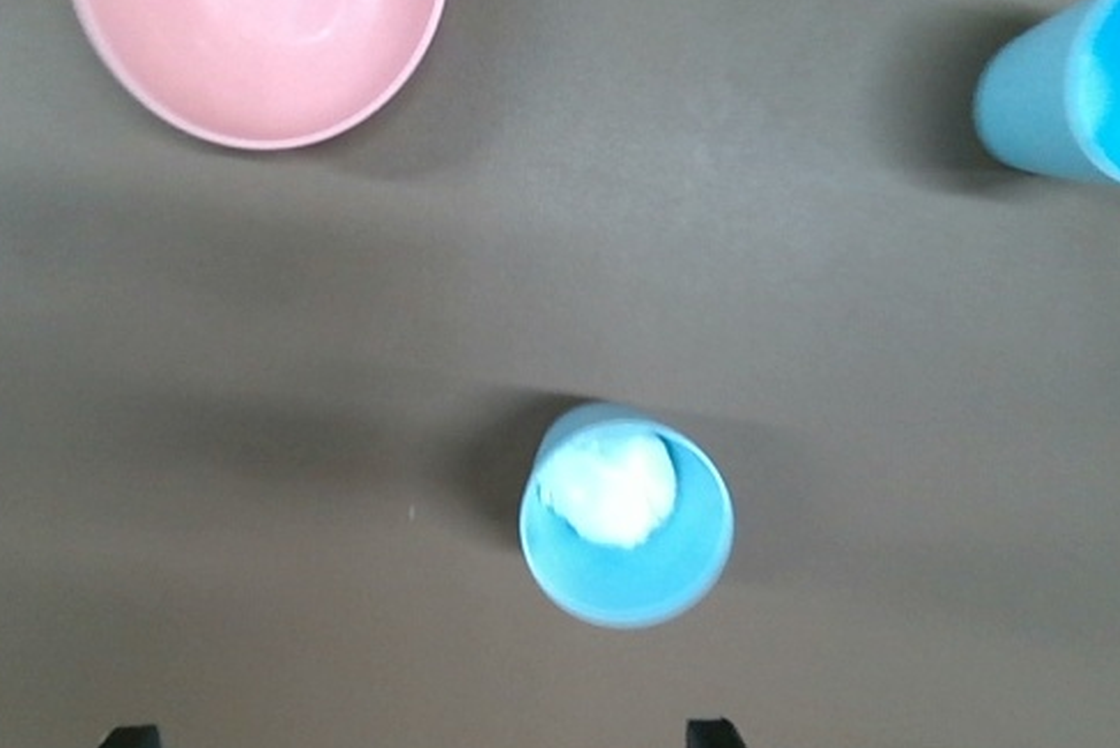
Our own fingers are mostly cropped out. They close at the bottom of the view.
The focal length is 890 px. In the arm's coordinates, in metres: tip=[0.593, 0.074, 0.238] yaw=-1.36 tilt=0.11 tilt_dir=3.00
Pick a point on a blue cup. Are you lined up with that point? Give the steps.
Blue cup: at (610, 588)
Spot straight below the gripper: (476, 428)
Gap right in the picture ≈ 0.055 m
Gap up in the picture ≈ -0.053 m
Picture right, in the arm's axes = (cos(yaw), sin(yaw)) = (cos(-1.36), sin(-1.36)) = (0.209, -0.978)
Picture up, in the arm's axes = (-sin(yaw), cos(yaw)) = (0.978, 0.209)
Move = gap right × picture right + gap up × picture up = 0.055 × (0.209, -0.978) + (-0.053) × (0.978, 0.209) = (-0.040, -0.065) m
New position = tip + move = (0.593, 0.074) + (-0.040, -0.065) = (0.553, 0.009) m
Distance to move = √((-0.040)² + (-0.065)²) = 0.076 m
Lined up (within 0.02 m)? 0.076 ≥ 0.02, so no
